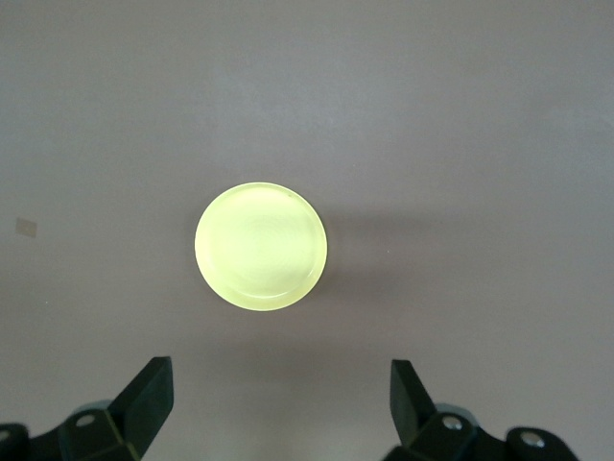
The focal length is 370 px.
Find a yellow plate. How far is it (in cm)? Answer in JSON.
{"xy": [261, 235], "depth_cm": 53.4}
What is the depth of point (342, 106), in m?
0.505
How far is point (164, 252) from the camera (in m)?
0.544
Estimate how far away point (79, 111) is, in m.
0.509
